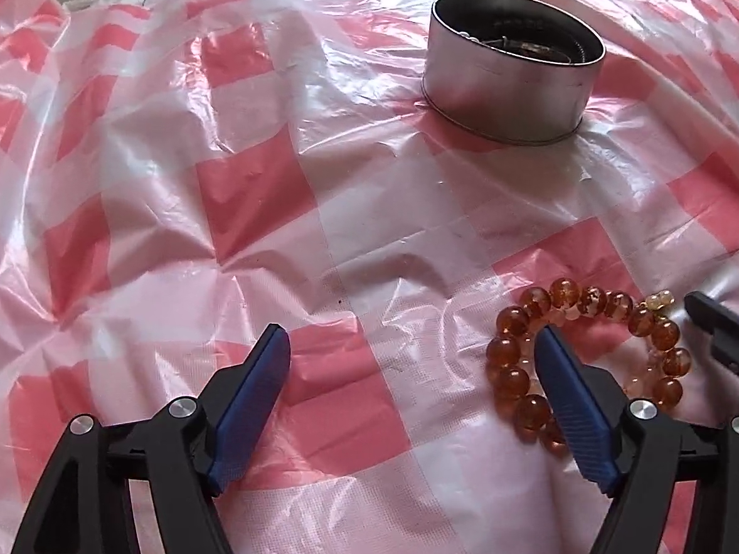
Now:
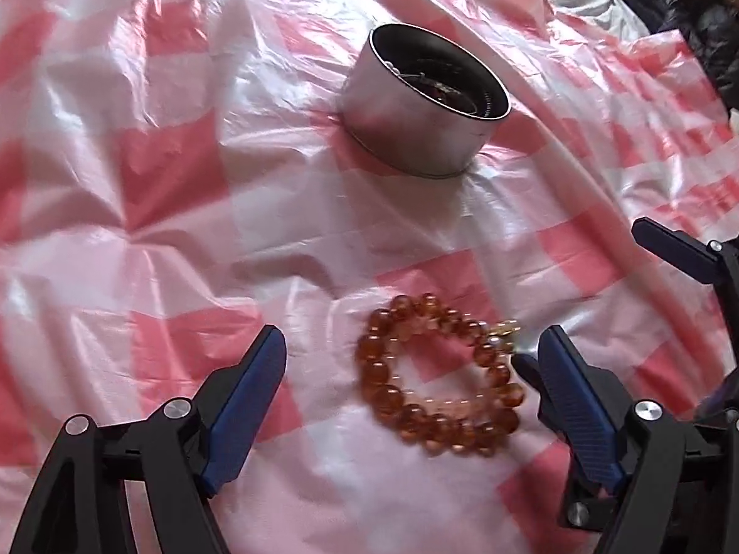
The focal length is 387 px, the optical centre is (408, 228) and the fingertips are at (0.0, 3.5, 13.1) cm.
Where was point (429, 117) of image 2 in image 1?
[520, 78]
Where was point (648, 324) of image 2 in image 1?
out of view
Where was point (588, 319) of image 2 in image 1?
[738, 277]
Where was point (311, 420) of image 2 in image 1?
[420, 441]
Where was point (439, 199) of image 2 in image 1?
[552, 166]
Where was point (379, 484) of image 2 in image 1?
[502, 510]
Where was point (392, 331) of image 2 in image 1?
[526, 330]
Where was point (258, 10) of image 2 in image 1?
[317, 18]
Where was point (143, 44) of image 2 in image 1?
[205, 79]
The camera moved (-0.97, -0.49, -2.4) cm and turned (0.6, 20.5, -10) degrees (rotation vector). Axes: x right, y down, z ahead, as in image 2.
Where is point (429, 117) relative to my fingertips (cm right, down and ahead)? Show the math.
In image 1: (520, 78)
Lens distortion: too large to triangulate
Depth by eye ~ 19.4 cm
Right of the camera = (x - centre x) * depth / focal length = (429 - 408) * 19.4 / 387 = 1.1 cm
Down from the camera = (y - centre y) * depth / focal length = (117 - 228) * 19.4 / 387 = -5.6 cm
From the fingertips = (right, down, depth) - fingertips = (1.1, -5.6, 19.4) - (0.0, 3.5, 13.1) = (1.1, -9.1, 6.3) cm
Would closing now pinch that exact spot? no
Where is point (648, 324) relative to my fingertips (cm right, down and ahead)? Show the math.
In image 1: out of view, so can't triangulate
Depth by eye ~ 21.6 cm
Right of the camera ~ 15.9 cm
Down from the camera ~ 6.4 cm
From the fingertips = (right, down, depth) - fingertips = (15.9, 6.4, 21.6) - (0.0, 3.5, 13.1) = (15.9, 2.9, 8.5) cm
Would closing now pinch that exact spot? no
